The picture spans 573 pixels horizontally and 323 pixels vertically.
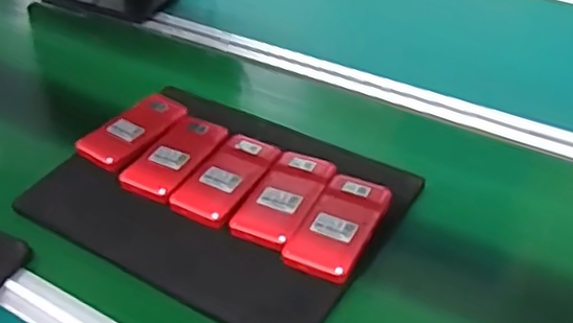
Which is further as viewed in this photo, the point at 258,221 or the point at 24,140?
the point at 24,140

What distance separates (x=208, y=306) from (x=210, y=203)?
103 millimetres

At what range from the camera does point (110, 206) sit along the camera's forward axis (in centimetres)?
70.3

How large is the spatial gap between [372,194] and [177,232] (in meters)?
0.191

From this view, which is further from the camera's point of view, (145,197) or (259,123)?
(259,123)

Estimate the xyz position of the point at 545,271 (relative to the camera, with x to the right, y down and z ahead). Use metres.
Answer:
(0.956, 0.405, 2.614)

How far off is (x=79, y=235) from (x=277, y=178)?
207mm

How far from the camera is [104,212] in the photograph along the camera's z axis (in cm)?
70.2

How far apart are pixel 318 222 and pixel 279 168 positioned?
90mm

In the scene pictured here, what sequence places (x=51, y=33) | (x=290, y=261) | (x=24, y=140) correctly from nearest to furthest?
(x=290, y=261) → (x=51, y=33) → (x=24, y=140)

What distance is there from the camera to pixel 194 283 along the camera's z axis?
0.655m

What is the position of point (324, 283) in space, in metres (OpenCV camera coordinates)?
(0.033, 0.106, 0.607)

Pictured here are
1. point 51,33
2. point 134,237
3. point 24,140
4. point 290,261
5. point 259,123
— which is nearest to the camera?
point 290,261

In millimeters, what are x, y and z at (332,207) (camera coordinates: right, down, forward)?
(44, 44, 675)

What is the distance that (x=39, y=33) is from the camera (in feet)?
4.122

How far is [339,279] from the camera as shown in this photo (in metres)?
0.609

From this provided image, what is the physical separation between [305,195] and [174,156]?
0.154 meters

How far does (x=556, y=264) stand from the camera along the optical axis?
2.611 meters

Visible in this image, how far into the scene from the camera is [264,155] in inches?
28.94

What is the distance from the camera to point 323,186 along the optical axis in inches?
27.45

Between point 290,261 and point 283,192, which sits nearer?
point 290,261

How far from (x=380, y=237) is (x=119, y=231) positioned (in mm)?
257

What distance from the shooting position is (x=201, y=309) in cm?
64.9
